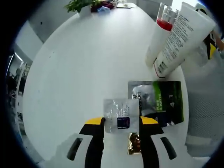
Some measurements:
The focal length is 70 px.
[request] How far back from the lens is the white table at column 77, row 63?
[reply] Depth: 21.0 cm.
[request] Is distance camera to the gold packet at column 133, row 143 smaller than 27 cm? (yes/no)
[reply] Yes
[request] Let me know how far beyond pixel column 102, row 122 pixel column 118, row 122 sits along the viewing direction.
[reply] 2.5 cm.
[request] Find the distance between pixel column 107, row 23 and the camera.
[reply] Pixel column 107, row 23 sits about 29.6 cm away.
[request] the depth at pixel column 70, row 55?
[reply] It's 22.7 cm away.
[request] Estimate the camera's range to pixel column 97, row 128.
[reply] Approximately 7.5 cm.
